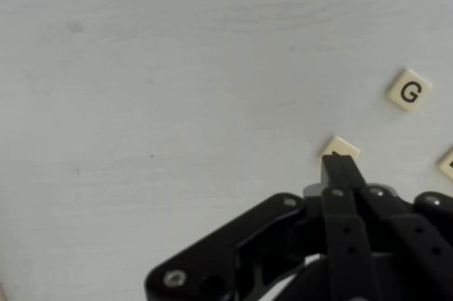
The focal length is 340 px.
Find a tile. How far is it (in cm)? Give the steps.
Pixel: (409, 90)
Endpoints: (398, 105), (419, 76)
Size in pixels = sqrt((419 - 398)^2 + (105 - 76)^2) = 36 px
Physical size ≈ 1.9 cm
Distance from the camera = focal length * physical size / size in pixels = 340 * 1.9 / 36 = 17.9 cm
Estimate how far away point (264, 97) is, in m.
0.191
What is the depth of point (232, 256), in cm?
9.3
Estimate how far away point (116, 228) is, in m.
0.216
